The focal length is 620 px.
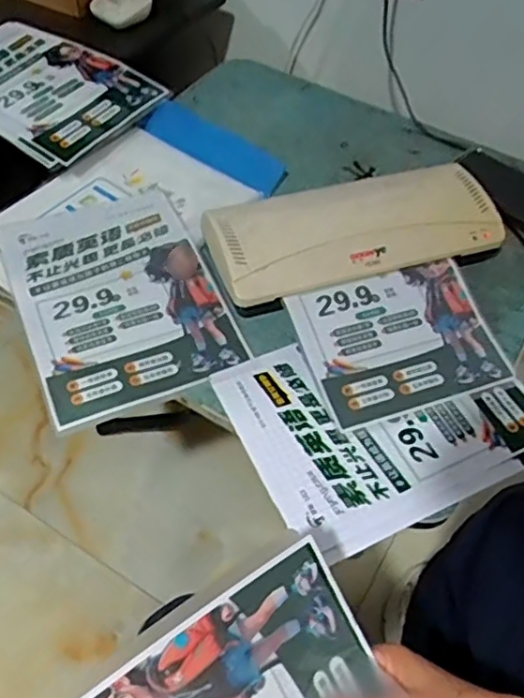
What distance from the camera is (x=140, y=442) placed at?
1103 millimetres

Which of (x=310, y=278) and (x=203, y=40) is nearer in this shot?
(x=310, y=278)

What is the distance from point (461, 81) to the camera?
88.7cm

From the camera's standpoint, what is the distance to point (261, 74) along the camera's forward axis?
99.3 centimetres

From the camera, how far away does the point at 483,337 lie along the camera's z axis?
2.264 ft

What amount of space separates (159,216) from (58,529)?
0.542 metres

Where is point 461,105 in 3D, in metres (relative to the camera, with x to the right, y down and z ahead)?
(0.303, -0.369, 0.943)

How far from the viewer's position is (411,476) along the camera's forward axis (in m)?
0.591

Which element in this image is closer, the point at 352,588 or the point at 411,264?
the point at 411,264

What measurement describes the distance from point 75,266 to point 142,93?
323 mm

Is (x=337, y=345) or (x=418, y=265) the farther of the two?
(x=418, y=265)

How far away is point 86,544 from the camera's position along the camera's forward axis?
982 millimetres

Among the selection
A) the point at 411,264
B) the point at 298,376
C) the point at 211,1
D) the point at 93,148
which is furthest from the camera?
the point at 211,1

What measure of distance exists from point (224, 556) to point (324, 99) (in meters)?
0.739

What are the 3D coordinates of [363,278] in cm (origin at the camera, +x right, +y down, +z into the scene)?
(11.6, -8.1, 71.5)

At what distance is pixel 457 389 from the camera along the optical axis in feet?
2.148

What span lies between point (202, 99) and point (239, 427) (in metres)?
0.620

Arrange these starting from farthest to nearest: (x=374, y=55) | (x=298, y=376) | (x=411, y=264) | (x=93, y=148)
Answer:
(x=374, y=55) > (x=93, y=148) > (x=411, y=264) > (x=298, y=376)

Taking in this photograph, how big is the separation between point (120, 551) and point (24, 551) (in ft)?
0.491

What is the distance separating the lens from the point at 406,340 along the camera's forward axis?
67.6cm

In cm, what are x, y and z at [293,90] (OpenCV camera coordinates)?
(5.0, -40.9, 98.4)

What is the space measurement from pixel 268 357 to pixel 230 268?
0.107 metres

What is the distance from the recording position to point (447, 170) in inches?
30.57
